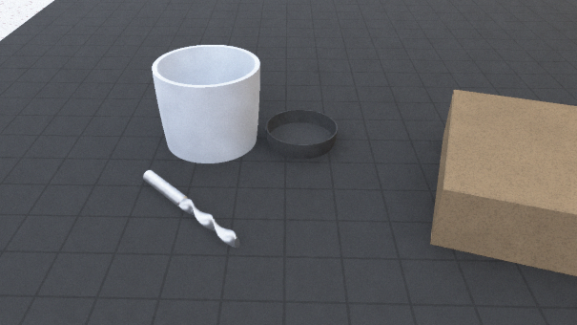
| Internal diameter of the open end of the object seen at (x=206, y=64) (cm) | 7.0 |
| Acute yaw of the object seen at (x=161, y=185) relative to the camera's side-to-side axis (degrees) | 44 |
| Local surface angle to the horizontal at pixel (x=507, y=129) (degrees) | 0 |
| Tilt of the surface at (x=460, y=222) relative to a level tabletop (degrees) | 90 |
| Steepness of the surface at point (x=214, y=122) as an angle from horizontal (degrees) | 87 |
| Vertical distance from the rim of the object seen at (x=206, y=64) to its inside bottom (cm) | 5.8 |
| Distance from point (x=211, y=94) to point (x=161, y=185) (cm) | 6.9 |
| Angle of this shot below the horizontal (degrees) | 34 |
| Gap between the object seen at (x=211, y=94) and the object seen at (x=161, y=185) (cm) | 2.8 |
